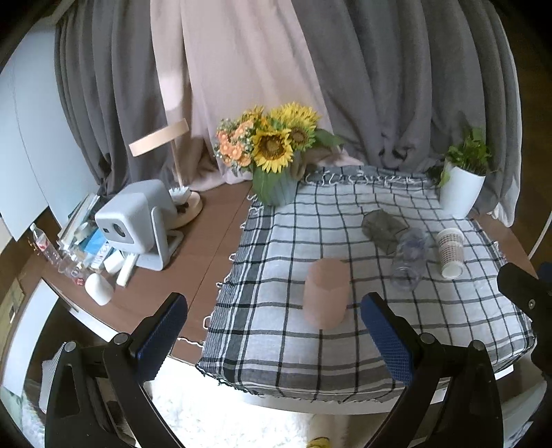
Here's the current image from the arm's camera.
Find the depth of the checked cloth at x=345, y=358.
about 26.9cm
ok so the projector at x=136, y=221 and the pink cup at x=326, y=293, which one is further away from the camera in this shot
the projector
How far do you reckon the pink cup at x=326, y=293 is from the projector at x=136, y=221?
about 37.9cm
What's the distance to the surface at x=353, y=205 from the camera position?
about 55.5cm
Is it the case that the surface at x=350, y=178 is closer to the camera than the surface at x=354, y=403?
no
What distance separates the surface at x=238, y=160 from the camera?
about 42.3cm
